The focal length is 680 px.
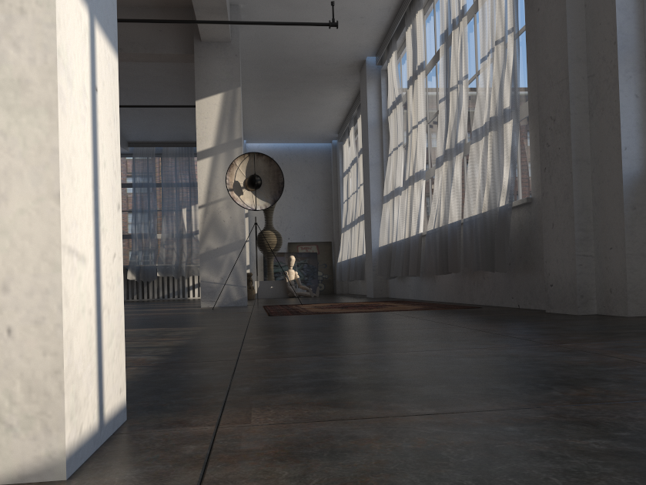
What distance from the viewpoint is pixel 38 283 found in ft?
2.95

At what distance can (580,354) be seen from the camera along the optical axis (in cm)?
204

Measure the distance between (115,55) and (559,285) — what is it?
12.2 feet

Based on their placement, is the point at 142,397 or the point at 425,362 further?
the point at 425,362

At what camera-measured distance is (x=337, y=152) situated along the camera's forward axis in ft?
57.9

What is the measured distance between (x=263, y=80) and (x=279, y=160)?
18.5ft

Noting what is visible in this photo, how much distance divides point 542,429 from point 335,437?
12.9 inches

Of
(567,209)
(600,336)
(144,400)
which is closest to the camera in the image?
(144,400)

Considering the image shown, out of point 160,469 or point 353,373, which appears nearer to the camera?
point 160,469

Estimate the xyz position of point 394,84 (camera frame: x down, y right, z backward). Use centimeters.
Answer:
(-233, 106, -1010)

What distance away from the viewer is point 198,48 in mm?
9111

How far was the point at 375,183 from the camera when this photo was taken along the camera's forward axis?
37.2ft

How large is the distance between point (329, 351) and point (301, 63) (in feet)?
32.1

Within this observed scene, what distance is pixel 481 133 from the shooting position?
20.0 feet

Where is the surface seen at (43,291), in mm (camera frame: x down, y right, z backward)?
(63, -359, -899)

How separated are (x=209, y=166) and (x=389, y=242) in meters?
2.99

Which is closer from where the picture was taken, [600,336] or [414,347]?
[414,347]

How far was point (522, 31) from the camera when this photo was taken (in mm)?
5589

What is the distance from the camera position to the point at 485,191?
5610 millimetres

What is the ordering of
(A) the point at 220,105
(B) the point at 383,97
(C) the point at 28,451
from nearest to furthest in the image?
1. (C) the point at 28,451
2. (A) the point at 220,105
3. (B) the point at 383,97

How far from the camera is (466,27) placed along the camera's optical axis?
22.1ft

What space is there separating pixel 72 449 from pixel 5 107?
1.49ft

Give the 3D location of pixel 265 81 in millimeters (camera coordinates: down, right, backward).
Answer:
(-2914, -1044, -12610)
